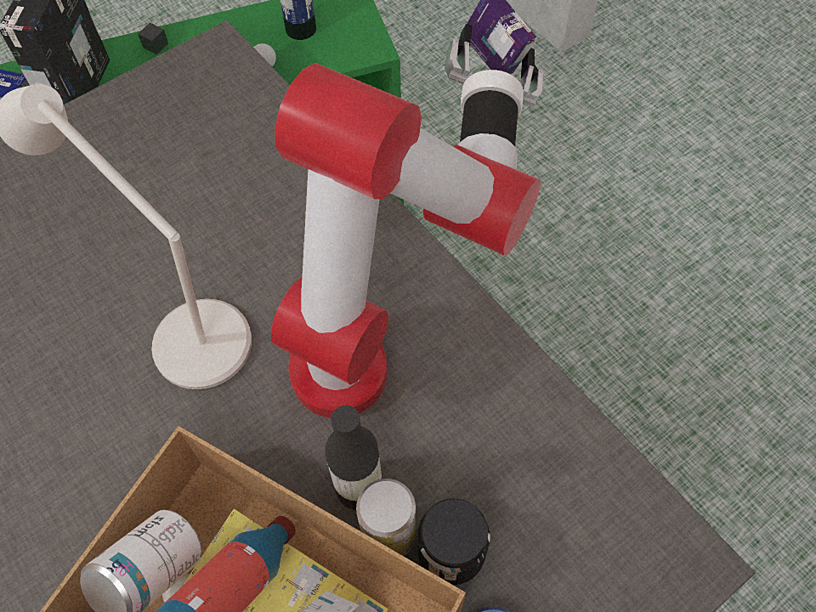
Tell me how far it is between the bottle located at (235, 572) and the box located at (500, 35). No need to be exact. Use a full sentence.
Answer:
The distance of the bottle located at (235, 572) from the box located at (500, 35) is about 29 in.
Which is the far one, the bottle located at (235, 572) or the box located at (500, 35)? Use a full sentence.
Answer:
Given the bottle located at (235, 572) and the box located at (500, 35), the farther one from the lens is the box.
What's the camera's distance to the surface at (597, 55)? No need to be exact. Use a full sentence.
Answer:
Relative to the camera, the surface at (597, 55) sits at a depth of 101 in.
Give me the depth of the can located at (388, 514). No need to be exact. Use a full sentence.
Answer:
From the viewpoint of this photo, the can located at (388, 514) is 37 in away.
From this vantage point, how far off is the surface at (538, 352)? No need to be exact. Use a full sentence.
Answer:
Looking through the camera, the surface at (538, 352) is about 46 in away.
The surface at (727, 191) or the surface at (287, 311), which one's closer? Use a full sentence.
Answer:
Of the surface at (287, 311) and the surface at (727, 191), nearest the camera position is the surface at (287, 311).
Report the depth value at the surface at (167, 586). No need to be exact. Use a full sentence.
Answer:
The z-distance from the camera to the surface at (167, 586) is 36 in.
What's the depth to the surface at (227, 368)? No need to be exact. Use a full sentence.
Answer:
In camera coordinates, the surface at (227, 368) has a depth of 45 in.
